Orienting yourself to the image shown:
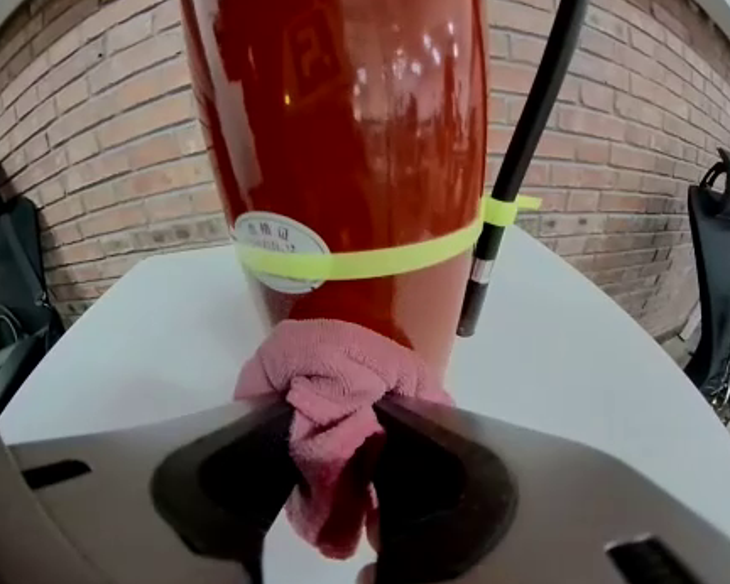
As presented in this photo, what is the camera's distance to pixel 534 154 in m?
0.42

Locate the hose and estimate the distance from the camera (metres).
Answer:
(528, 127), 0.101 metres

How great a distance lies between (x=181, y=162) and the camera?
1.198 ft

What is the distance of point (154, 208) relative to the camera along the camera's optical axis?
1.330 ft

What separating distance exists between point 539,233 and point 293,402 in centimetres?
63.4

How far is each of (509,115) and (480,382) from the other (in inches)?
17.99

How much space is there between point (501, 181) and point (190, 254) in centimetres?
54.9

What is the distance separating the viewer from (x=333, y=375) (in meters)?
0.10

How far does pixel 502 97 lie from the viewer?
0.36 meters

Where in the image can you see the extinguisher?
(345, 76)

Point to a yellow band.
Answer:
[384,264]

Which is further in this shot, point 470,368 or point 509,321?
point 509,321

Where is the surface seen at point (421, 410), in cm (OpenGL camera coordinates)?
(2.1, -4.4, -9.0)

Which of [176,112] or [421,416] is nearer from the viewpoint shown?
[421,416]

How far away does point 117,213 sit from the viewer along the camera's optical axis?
15.56 inches

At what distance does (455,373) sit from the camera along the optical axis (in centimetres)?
23.3

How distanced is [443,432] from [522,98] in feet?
1.81

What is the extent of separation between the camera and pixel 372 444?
9.1cm

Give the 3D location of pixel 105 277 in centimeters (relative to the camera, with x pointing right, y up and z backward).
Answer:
(-67.8, 2.1, -48.2)

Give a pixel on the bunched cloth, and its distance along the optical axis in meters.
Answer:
[333,390], 0.094 meters

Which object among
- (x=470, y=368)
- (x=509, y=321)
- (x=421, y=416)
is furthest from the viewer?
(x=509, y=321)
